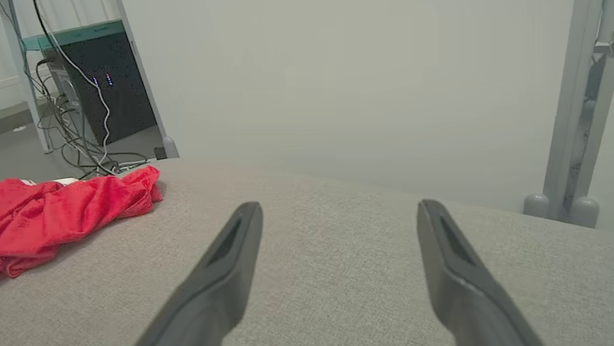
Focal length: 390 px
The scene depth at the spot at (x=410, y=19) is 0.631m.
Depth-wise, of the spot at (x=511, y=178) and the spot at (x=70, y=275), the nearer is the spot at (x=70, y=275).
With the spot at (x=551, y=63) set to zero depth, the spot at (x=260, y=81) sits at 0.330m.
Of the spot at (x=462, y=201) and the spot at (x=256, y=334), the camera is farther from the spot at (x=462, y=201).
